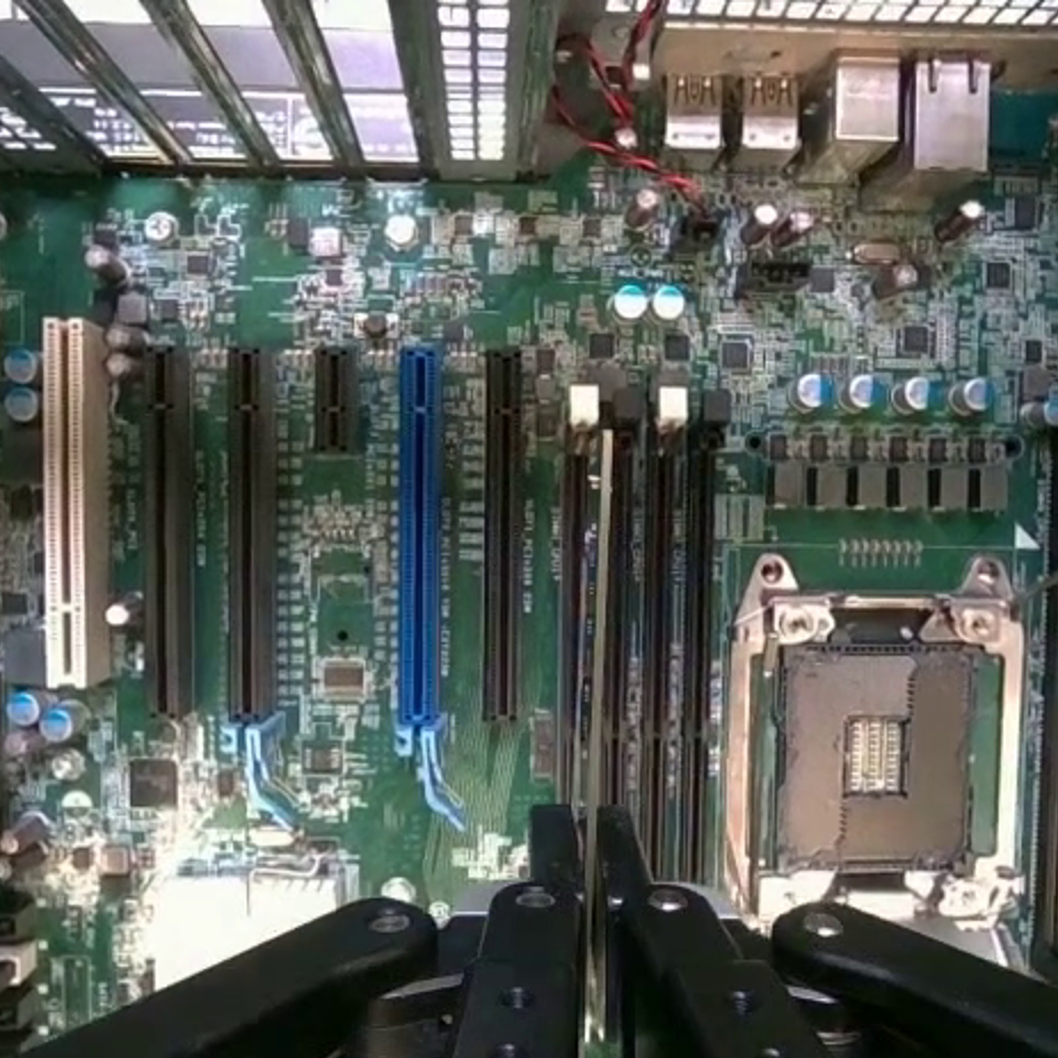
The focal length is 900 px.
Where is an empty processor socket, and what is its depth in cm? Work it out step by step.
Position in the image: (878, 743)
Opposite edges: (875, 871), (880, 645)
Apparent size = √((880 - 875)² + (871 - 645)²) = 226 px
Physical size ≈ 5.9 cm
Distance = focal length × physical size / apparent size = 900 × 5.9 / 226 = 23.5 cm
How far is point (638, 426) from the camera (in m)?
0.22
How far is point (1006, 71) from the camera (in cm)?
20.1
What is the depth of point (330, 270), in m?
0.22
